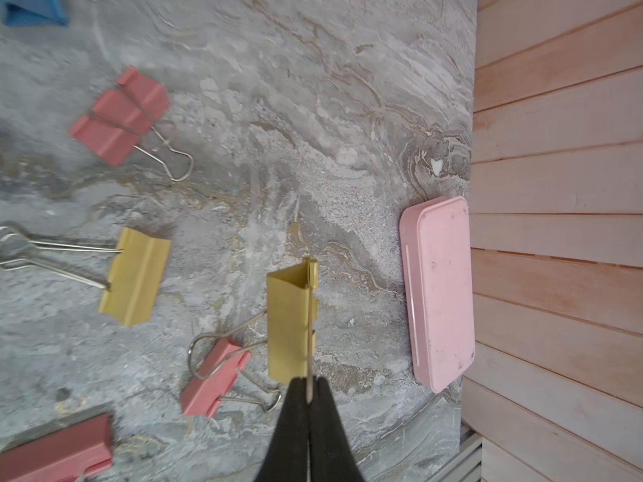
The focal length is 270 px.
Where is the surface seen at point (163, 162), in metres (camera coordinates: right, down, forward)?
(-0.105, -0.048, 0.173)

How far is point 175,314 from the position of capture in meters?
0.19

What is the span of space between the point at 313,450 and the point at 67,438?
18.8 centimetres

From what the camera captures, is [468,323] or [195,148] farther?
[468,323]

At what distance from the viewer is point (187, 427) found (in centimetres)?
19.9

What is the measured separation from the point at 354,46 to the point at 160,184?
202mm

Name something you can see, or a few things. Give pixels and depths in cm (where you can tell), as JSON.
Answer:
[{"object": "pink case", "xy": [439, 292], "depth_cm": 29.9}, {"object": "yellow clip", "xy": [289, 321]}]

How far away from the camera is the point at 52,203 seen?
147mm

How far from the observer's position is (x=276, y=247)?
0.732ft

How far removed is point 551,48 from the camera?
12.59 inches

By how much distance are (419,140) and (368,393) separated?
0.27 m

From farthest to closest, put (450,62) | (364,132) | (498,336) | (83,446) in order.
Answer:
(498,336) > (450,62) > (364,132) > (83,446)

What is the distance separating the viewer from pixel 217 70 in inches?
7.30

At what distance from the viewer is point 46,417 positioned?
0.509ft

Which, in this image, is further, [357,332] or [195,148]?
[357,332]

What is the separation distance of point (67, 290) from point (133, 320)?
0.04m

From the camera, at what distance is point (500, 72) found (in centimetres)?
36.2

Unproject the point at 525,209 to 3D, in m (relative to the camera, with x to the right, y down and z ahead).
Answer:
(0.264, -0.039, 0.361)
